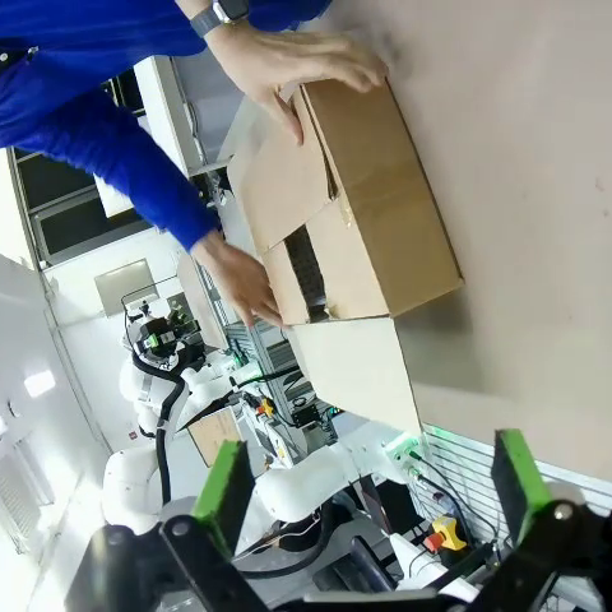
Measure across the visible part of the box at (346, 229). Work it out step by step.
Actual size ≈ 24.3 cm
Edges: (298, 91), (377, 315)
Size in pixels = √((377 − 298)² + (315 − 91)²) = 238 px
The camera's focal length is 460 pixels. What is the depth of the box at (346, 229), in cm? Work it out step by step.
Distance from the camera = focal length × actual size / size in pixels = 460 × 24.3 / 238 = 47.0 cm
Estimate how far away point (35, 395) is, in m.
3.530
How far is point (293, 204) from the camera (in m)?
0.548
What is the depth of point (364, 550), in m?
2.300
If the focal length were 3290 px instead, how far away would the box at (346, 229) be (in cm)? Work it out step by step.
Distance from the camera = focal length × actual size / size in pixels = 3290 × 24.3 / 238 = 335.9 cm
